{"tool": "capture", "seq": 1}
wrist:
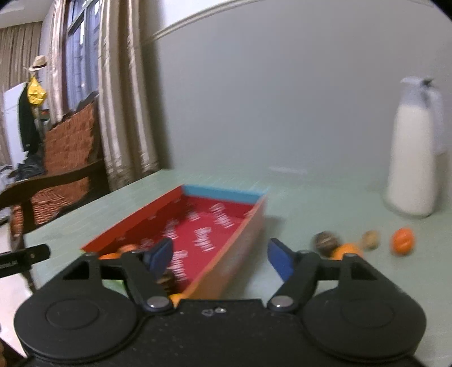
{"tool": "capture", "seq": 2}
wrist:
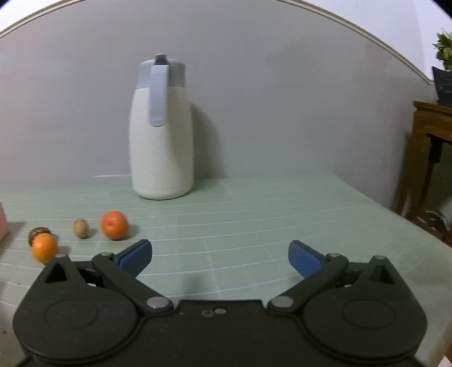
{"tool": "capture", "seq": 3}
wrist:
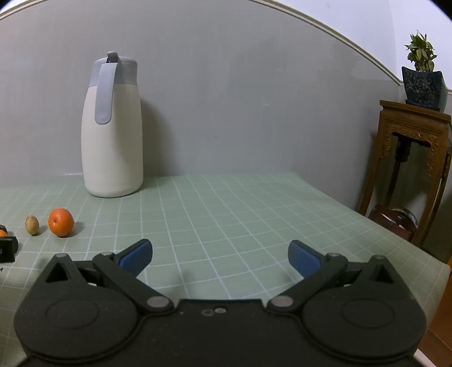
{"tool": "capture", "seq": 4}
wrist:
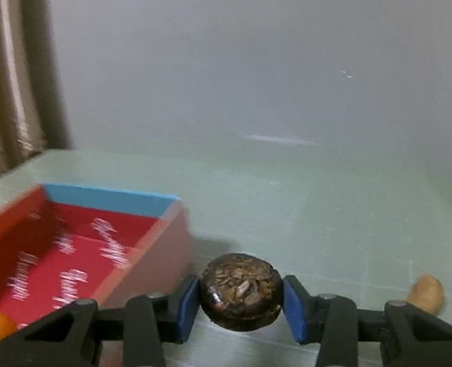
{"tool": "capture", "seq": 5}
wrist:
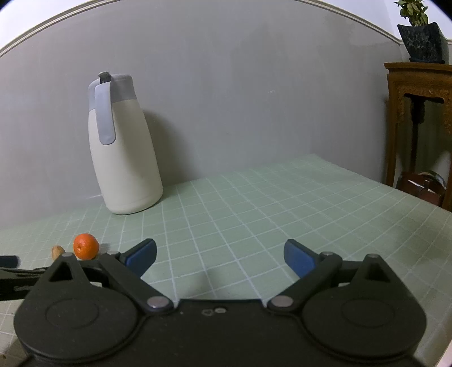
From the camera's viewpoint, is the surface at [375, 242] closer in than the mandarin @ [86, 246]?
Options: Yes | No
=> Yes
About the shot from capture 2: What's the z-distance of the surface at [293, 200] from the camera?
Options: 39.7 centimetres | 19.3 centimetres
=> 39.7 centimetres
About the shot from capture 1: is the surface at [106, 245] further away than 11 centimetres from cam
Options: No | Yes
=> Yes
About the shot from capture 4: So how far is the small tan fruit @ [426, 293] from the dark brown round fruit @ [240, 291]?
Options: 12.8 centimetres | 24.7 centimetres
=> 12.8 centimetres
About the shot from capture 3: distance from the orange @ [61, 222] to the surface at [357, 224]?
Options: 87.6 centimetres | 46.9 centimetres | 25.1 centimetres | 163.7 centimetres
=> 46.9 centimetres
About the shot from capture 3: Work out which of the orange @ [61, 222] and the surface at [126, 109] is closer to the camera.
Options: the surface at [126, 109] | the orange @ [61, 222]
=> the orange @ [61, 222]
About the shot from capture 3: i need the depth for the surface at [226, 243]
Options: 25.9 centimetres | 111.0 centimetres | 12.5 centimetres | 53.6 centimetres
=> 25.9 centimetres
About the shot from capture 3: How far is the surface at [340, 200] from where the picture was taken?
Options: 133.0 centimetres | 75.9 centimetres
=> 75.9 centimetres
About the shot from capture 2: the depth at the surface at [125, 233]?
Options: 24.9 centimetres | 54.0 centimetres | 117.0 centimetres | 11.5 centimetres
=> 24.9 centimetres
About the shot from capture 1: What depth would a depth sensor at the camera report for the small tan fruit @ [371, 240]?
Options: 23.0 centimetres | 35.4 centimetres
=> 23.0 centimetres
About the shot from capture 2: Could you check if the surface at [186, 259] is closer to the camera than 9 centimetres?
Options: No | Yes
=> No
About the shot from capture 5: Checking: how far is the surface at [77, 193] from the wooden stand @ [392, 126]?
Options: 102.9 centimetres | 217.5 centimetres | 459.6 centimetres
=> 102.9 centimetres
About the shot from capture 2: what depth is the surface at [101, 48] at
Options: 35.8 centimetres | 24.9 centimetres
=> 35.8 centimetres
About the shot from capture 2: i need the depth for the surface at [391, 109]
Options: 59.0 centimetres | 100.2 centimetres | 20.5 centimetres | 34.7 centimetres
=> 59.0 centimetres
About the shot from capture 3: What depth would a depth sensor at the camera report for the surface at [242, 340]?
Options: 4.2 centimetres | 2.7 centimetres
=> 4.2 centimetres
